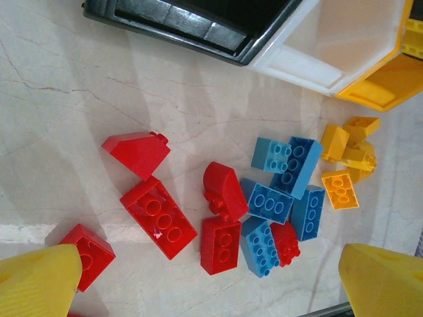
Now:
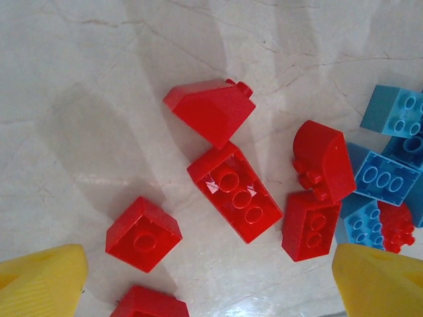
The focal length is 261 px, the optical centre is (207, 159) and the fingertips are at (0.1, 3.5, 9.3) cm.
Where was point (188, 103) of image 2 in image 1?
[121, 147]
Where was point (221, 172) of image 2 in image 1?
[146, 200]
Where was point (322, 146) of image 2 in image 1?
[221, 179]
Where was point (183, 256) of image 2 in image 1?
[115, 280]
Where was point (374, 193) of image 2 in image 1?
[264, 214]
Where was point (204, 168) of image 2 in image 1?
[133, 197]
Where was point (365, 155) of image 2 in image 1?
[254, 186]
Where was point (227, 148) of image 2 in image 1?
[150, 180]
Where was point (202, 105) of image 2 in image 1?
[132, 150]
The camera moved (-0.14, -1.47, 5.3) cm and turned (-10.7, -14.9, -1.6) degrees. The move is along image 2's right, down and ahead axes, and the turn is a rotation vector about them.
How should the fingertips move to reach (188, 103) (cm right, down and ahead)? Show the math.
In image 1: (121, 147)
Lens distortion: small
Without the rotation = (121, 147) rotated by (10.7, 14.9, 1.6) degrees = (192, 97)
Shift in y = 97 - 103 = -6 px, too small to triangulate
Estimated depth ~ 11.9 cm
Right of the camera = (x - centre x) * depth / focal length = (188 - 207) * 11.9 / 261 = -0.9 cm
Down from the camera = (y - centre y) * depth / focal length = (103 - 159) * 11.9 / 261 = -2.6 cm
From the fingertips = (right, down, depth) - fingertips = (-0.9, -2.6, 11.9) - (0.1, 3.5, 9.3) = (-1.0, -6.1, 2.6) cm
Is that point where the fingertips would close? no
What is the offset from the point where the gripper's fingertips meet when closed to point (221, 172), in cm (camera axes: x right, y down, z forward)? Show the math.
In image 1: (146, 200)
Lens distortion: small
Without the rotation = (146, 200) rotated by (10.7, 14.9, 1.6) degrees = (215, 150)
Shift in y = 150 - 172 = -22 px
Pixels from centre = 150 - 159 = -9 px
Depth = (focal length * move down - pixels from centre * move ahead) / shift = (261 * (-1.47) - (-9) * 5.3) / (-22) = (-383.67 - (-47.7)) / (-22) = -335.97 / (-22) = 15.3 cm
Right of the camera = (x - centre x) * depth / focal length = (221 - 207) * 15.3 / 261 = 0.8 cm
Down from the camera = (y - centre y) * depth / focal length = (172 - 159) * 15.3 / 261 = 0.8 cm
From the fingertips = (right, down, depth) - fingertips = (0.8, 0.8, 15.3) - (0.1, 3.5, 9.3) = (0.7, -2.7, 6.0) cm
Is that point where the fingertips would close? no
